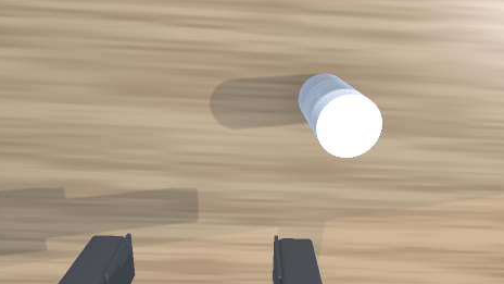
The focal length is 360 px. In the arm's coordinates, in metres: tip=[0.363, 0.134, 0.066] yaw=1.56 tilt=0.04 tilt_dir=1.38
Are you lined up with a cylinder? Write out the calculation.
Cylinder: at (339, 115)
Going straight down, the gripper lands at: (213, 194)
Error right in the picture: about 0.047 m
Error up in the picture: about 0.053 m
Picture right, in the arm's axes = (cos(yaw), sin(yaw)) = (cos(1.56), sin(1.56)) = (0.011, 1.000)
Picture up, in the arm's axes = (-sin(yaw), cos(yaw)) = (-1.000, 0.011)
Move = error right * picture right + error up * picture up = 0.047 * (0.011, 1.000) + 0.053 * (-1.000, 0.011) = (-0.052, 0.048) m
Goal = tip + move = (0.363, 0.134) + (-0.052, 0.048) = (0.311, 0.182) m
Length of the move = sqrt((-0.052)^2 + 0.048^2) = 0.071 m
Lined up (within 0.02 m)? 0.071 >= 0.02, so no
